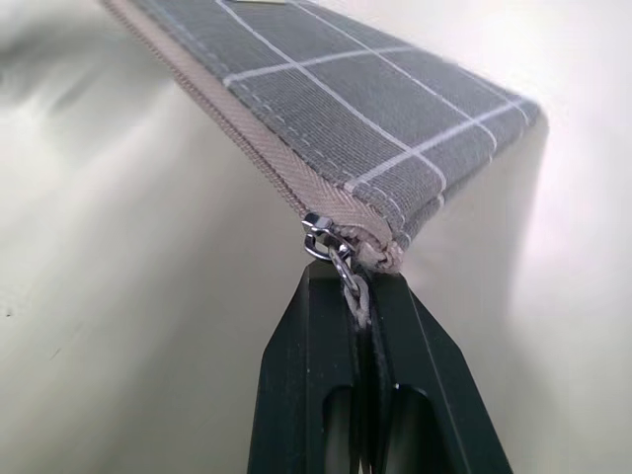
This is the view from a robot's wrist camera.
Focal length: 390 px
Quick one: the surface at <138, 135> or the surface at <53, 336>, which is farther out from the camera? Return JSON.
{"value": "surface at <138, 135>"}
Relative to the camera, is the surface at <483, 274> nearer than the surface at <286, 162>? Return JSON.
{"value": false}
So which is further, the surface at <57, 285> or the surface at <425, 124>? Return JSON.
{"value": "surface at <57, 285>"}
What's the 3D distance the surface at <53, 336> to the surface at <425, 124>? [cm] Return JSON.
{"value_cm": 14.9}
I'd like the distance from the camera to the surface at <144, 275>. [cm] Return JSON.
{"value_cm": 14.7}
